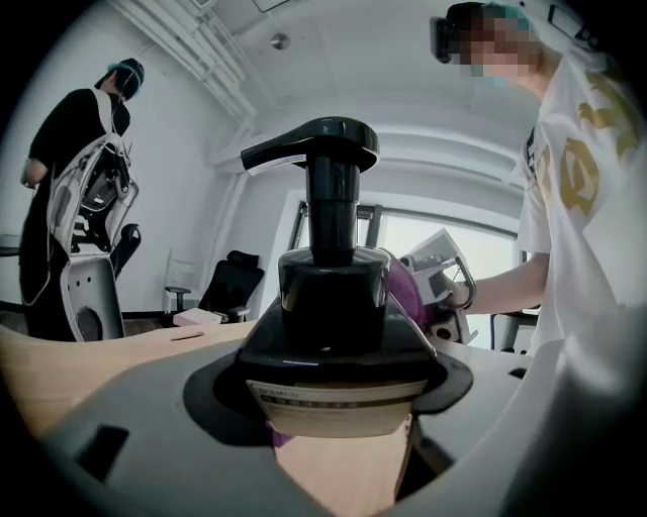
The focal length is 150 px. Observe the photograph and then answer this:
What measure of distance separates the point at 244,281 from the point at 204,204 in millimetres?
1177

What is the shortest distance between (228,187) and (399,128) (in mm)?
1823

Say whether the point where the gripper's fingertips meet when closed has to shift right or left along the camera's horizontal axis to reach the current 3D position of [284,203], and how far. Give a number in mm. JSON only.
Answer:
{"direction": "left", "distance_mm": 459}

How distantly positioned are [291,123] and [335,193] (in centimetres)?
217.9

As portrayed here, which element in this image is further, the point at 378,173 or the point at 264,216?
the point at 264,216

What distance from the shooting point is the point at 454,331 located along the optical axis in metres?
0.136

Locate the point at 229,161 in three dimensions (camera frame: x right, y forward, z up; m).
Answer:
(-1.188, 1.470, 1.190)

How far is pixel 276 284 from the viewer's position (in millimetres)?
1575

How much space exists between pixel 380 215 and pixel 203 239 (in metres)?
2.095

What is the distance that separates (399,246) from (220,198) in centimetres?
225.1

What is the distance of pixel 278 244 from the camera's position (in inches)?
59.58

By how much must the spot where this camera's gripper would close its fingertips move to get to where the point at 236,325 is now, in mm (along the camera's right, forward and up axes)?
(-364, 400, -203)

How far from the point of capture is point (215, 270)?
1.290m

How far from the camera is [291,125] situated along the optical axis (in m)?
1.468

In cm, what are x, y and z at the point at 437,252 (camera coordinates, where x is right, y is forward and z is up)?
(13.9, 17.2, 0.8)

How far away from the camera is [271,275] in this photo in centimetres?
148.1

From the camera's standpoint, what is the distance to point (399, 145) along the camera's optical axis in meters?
0.872

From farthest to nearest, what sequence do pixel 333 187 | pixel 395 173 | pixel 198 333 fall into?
1. pixel 395 173
2. pixel 198 333
3. pixel 333 187

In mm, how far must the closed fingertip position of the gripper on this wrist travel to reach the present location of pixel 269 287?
1509

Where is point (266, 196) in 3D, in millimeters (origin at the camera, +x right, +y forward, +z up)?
(-698, 1579, 710)

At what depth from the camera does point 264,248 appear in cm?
148.4

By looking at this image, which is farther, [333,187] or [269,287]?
[269,287]

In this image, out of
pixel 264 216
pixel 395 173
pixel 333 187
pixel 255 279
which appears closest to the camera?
pixel 333 187

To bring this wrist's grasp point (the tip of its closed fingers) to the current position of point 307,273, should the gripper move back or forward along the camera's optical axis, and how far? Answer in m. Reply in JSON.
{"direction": "back", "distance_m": 0.023}

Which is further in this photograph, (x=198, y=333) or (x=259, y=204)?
(x=259, y=204)

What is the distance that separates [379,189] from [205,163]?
79.86 inches

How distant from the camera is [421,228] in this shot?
133.2 cm
